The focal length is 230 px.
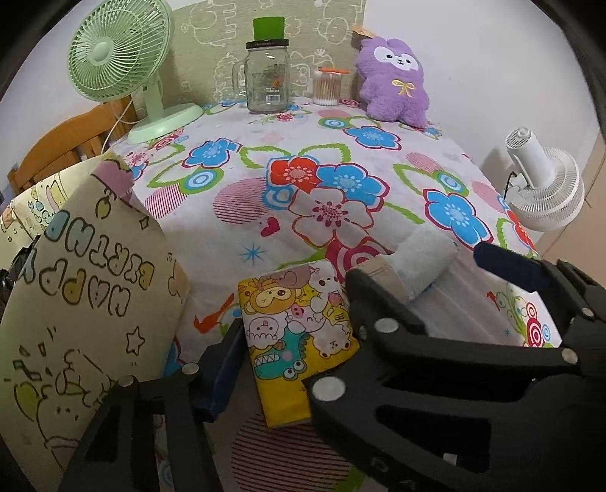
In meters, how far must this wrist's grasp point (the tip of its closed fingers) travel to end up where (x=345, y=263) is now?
0.050

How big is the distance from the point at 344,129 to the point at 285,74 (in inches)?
5.97

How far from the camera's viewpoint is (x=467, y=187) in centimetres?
22.8

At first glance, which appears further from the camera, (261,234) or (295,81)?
(295,81)

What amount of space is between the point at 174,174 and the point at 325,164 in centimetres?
17.4

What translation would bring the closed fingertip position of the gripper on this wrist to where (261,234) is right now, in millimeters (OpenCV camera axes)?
(-32, -57, 37)

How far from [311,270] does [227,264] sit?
6.7 centimetres

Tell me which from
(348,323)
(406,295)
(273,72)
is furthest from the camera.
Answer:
(273,72)

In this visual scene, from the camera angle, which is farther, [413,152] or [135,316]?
[413,152]

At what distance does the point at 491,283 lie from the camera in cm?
14.5

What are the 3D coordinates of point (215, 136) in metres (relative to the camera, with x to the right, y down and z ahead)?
(-0.134, -0.191, 0.289)

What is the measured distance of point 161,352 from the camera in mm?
100

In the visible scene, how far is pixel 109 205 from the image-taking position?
61 millimetres

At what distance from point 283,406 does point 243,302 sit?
0.050m

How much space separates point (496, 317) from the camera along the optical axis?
0.128 meters

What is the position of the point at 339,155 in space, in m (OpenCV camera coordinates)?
(0.039, -0.125, 0.245)

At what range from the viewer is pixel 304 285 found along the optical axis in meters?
0.110

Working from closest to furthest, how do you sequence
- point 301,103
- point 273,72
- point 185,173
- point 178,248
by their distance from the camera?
point 178,248 < point 185,173 < point 273,72 < point 301,103

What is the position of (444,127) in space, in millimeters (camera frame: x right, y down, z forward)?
(370, -365, 460)

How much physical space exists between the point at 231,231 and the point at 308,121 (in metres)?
0.255

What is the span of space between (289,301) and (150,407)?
0.076 metres

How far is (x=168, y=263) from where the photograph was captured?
10.7 cm

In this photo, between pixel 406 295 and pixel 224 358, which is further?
pixel 406 295

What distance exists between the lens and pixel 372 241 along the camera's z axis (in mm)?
164

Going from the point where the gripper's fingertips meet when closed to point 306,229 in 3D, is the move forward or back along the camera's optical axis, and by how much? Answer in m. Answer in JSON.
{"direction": "forward", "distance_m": 0.041}

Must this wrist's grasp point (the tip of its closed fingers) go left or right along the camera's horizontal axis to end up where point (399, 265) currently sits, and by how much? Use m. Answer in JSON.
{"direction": "right", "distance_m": 0.056}

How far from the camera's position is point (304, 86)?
41.1cm
